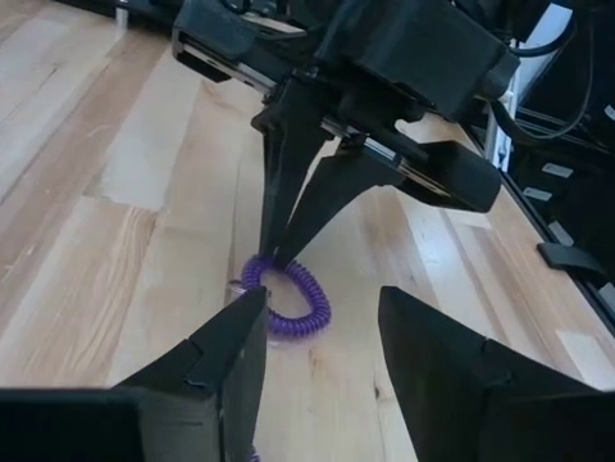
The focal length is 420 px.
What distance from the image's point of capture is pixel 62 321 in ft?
0.562

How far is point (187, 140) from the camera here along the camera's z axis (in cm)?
30.7

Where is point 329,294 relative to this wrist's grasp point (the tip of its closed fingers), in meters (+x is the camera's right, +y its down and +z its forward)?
(0.007, 0.016, 0.128)

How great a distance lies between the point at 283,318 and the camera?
8.19 inches

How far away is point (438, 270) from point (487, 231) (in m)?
0.091

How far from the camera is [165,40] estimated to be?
435 mm

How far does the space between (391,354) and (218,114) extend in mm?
300

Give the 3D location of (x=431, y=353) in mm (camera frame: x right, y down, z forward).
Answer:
(23, 23, 78)

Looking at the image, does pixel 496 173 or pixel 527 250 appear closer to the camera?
pixel 496 173

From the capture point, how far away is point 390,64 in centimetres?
15.8

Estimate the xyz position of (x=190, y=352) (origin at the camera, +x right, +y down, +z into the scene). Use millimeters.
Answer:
(-20, 20, 68)

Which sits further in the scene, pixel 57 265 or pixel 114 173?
pixel 114 173

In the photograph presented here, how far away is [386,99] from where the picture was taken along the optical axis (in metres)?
0.204

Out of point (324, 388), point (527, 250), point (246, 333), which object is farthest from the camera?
point (527, 250)

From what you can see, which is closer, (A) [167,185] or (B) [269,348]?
(B) [269,348]

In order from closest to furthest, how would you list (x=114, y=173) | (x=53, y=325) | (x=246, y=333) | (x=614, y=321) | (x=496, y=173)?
1. (x=246, y=333)
2. (x=53, y=325)
3. (x=496, y=173)
4. (x=114, y=173)
5. (x=614, y=321)

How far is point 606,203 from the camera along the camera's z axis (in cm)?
63.7

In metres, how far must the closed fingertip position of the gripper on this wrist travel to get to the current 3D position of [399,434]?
0.110

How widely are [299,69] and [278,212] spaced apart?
6.9 centimetres

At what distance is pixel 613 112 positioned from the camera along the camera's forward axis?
586 millimetres

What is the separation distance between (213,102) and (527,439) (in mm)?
361

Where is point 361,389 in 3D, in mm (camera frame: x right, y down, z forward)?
(26, 75, 198)

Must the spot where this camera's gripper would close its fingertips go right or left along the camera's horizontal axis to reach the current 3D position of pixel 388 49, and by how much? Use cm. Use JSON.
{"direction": "right", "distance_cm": 2.5}

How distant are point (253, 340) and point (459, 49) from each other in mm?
134

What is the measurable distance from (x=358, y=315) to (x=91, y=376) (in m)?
0.136

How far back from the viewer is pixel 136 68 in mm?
367

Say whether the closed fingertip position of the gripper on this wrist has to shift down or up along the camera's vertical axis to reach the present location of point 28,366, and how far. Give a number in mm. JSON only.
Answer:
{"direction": "down", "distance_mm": 32}
